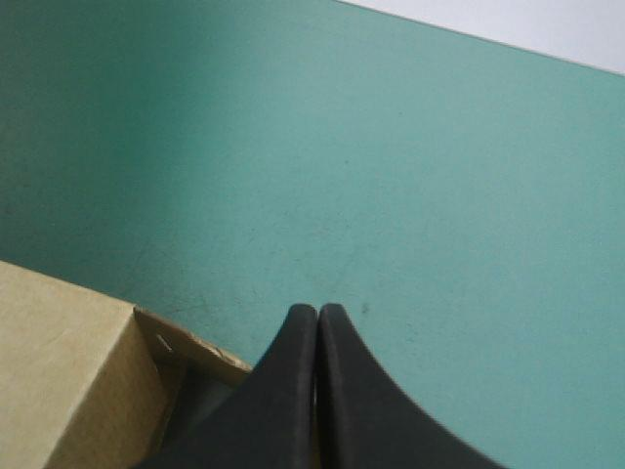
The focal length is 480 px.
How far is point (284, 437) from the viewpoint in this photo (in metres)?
0.07

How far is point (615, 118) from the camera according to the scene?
0.54 metres

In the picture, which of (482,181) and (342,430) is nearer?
(342,430)

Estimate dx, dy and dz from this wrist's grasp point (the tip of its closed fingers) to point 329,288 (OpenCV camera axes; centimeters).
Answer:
(1.4, 3.4, 29.0)

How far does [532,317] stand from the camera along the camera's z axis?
426 millimetres

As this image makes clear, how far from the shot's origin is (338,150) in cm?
47.3

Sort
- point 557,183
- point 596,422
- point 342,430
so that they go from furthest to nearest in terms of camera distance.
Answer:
point 557,183 → point 596,422 → point 342,430

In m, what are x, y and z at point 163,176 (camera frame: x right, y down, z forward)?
(-0.133, -0.032, 0.438)

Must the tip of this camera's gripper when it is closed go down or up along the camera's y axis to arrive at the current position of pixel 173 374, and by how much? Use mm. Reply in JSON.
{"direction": "down", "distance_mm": 91}

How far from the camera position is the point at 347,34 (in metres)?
0.54

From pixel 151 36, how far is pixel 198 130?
0.12 meters

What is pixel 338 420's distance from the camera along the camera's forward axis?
73mm

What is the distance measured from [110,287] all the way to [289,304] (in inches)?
5.70

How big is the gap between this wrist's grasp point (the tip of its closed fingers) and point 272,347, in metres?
0.03

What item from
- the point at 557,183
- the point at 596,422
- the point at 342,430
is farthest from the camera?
the point at 557,183

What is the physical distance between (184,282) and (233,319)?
52mm

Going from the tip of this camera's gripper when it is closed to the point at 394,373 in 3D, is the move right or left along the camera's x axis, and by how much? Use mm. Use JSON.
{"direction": "right", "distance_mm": 65}

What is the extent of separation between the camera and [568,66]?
0.56 metres

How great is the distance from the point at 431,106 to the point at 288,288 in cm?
25.1

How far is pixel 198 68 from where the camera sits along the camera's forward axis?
1.616ft

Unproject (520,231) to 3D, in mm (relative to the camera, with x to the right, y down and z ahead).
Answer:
(199, 18, 461)

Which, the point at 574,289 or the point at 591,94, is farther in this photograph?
the point at 591,94

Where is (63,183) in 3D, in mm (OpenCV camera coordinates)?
(-215, -25, 422)

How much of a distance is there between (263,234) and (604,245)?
0.33 meters

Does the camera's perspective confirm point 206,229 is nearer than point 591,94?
Yes

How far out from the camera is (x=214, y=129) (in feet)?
1.53

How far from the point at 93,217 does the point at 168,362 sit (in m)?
0.15
